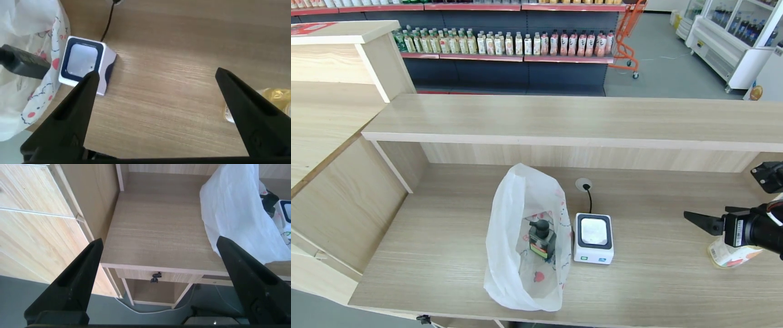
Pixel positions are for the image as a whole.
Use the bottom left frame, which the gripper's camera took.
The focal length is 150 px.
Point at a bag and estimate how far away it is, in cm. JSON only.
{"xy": [236, 214], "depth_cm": 36.8}
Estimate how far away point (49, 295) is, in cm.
7.6
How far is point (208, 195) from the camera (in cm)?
45.7
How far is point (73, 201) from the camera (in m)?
0.331
